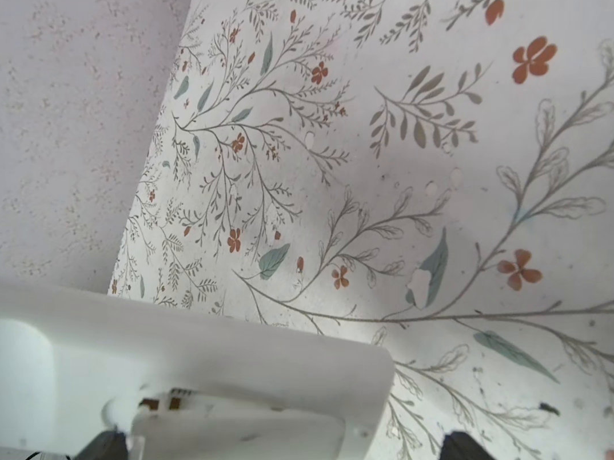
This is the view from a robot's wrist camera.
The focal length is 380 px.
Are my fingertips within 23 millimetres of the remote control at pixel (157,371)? No.
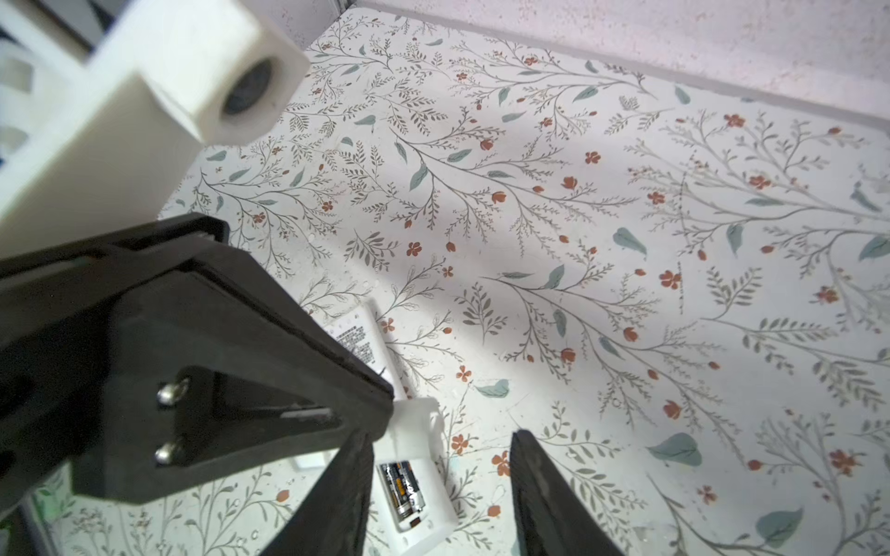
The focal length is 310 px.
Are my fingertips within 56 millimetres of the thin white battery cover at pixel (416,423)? Yes.
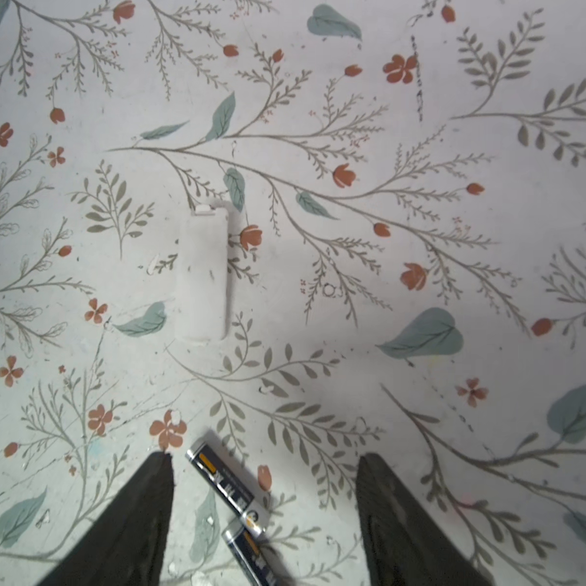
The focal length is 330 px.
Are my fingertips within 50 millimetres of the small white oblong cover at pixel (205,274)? No.
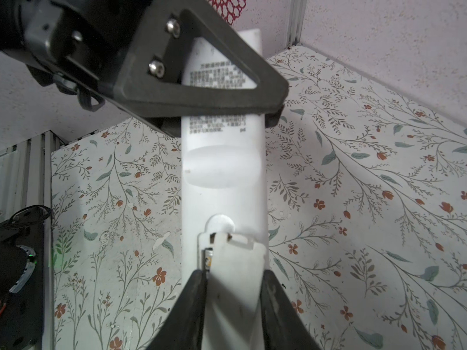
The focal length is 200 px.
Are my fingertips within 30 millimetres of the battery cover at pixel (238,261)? Yes.
